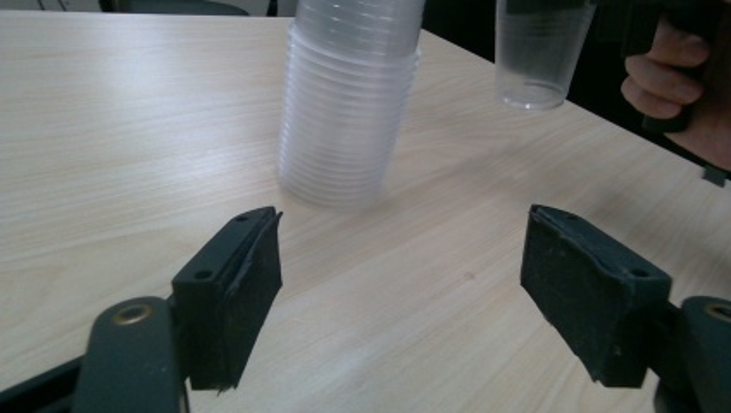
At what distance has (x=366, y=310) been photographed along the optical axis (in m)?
0.180

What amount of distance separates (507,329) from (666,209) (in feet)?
0.804

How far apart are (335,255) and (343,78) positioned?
0.091m

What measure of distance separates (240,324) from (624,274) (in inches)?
2.91

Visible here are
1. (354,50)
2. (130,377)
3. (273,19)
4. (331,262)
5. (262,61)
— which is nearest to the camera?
(130,377)

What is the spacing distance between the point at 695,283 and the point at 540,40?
0.197 metres

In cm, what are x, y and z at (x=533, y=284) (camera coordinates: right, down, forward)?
(4.3, 2.0, 9.6)

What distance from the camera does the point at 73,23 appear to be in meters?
0.357

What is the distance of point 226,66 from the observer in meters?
0.356

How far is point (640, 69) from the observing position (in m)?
0.234

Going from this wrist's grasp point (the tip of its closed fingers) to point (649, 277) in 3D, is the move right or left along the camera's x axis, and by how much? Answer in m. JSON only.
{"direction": "right", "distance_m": 0.041}

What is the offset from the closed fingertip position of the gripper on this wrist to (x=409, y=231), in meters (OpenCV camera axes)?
(0.017, 0.008, 0.117)

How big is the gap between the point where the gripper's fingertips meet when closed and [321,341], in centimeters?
7.7

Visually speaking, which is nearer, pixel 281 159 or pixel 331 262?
pixel 331 262

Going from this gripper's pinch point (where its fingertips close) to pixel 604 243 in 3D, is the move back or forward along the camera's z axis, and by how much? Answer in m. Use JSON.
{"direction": "back", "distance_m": 0.035}

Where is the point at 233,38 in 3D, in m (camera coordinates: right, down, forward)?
(-0.148, -0.189, 0.417)

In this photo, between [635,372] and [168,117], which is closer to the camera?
[635,372]

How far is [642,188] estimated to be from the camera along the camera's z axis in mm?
348

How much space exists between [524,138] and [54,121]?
387 millimetres

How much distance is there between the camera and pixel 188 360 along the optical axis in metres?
0.069

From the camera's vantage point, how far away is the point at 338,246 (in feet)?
0.682

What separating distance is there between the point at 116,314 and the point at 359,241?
156 millimetres

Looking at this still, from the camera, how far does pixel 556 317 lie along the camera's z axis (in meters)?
0.088

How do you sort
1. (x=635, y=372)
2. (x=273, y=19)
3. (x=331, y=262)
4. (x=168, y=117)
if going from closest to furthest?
1. (x=635, y=372)
2. (x=331, y=262)
3. (x=168, y=117)
4. (x=273, y=19)

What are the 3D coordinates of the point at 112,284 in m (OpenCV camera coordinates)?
(-0.110, 0.034, 0.162)

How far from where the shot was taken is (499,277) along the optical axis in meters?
0.216

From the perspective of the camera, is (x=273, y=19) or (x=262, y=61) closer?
(x=262, y=61)
